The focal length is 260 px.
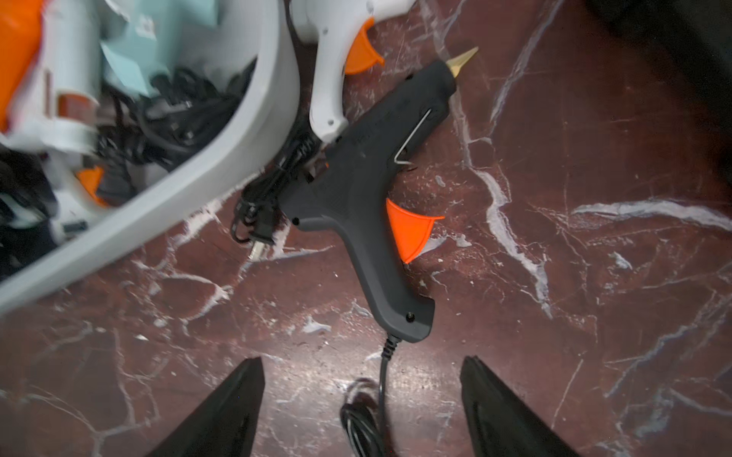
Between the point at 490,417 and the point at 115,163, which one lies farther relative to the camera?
the point at 115,163

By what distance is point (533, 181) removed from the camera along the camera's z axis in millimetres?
189

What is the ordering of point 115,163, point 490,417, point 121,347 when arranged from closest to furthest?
point 490,417 < point 115,163 < point 121,347

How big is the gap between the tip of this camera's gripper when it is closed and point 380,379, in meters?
0.13

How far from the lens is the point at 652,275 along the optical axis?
0.583 feet

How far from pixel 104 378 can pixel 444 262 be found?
1.170 feet

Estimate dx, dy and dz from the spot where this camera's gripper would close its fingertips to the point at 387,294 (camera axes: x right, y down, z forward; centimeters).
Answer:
(1.8, -0.6, 8.3)

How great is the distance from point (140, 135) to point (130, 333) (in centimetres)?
18.2

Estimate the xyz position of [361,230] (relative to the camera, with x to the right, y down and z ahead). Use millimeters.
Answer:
(1, 3, 180)

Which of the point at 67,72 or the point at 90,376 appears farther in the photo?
the point at 90,376

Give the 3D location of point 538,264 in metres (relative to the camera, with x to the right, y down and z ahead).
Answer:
(0.132, 0.027, 0.190)

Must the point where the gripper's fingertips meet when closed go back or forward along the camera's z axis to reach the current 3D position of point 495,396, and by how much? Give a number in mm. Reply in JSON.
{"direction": "back", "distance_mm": 23}

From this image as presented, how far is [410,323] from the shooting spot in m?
0.17

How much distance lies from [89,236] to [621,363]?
355mm

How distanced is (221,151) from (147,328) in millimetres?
225

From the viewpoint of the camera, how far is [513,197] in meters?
0.19

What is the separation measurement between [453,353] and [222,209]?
0.750ft

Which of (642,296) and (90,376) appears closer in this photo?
(642,296)

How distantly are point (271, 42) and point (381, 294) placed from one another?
5.94 inches

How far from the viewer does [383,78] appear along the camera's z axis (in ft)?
0.68

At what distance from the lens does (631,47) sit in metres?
0.17

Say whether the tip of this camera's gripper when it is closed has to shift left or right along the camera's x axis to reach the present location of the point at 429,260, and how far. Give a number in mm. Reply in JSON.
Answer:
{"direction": "right", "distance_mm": 55}

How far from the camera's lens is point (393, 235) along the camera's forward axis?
18.5 cm

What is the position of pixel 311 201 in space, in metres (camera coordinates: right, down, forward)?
(-0.034, -0.016, 0.184)

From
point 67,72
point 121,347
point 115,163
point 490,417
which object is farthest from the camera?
point 121,347

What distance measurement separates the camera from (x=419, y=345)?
0.21 metres

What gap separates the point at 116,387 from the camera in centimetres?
26.2
